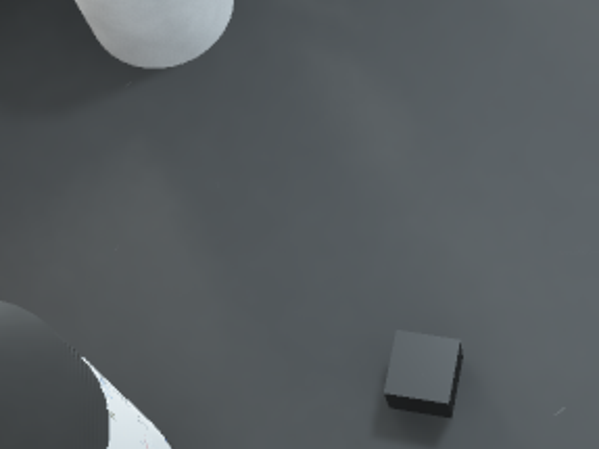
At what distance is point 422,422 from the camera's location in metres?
0.664

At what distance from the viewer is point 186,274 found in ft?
2.306

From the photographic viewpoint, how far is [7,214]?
0.726m

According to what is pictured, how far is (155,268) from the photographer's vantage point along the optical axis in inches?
27.79
